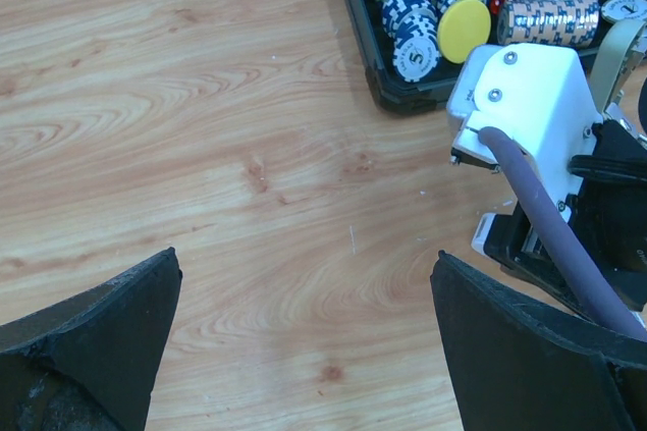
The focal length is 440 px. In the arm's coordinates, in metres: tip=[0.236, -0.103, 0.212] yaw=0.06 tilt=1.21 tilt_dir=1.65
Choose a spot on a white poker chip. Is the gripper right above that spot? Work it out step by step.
White poker chip: at (627, 6)
Going straight down, the gripper lands at: (317, 314)
Gap right in the picture ≈ 0.264 m
Gap up in the picture ≈ 0.254 m
Picture right, in the arm's axes = (cos(yaw), sin(yaw)) = (cos(0.06), sin(0.06)) = (0.998, 0.060)
Picture up, in the arm's axes = (-sin(yaw), cos(yaw)) = (-0.060, 0.998)
Move = gap right × picture right + gap up × picture up = 0.264 × (0.998, 0.060) + 0.254 × (-0.060, 0.998) = (0.248, 0.269) m
New position = tip + move = (0.236, -0.103) + (0.248, 0.269) = (0.484, 0.166) m
Length of the move = √(0.248² + 0.269²) = 0.366 m
Lined up (within 0.02 m)? 0.366 ≥ 0.02, so no
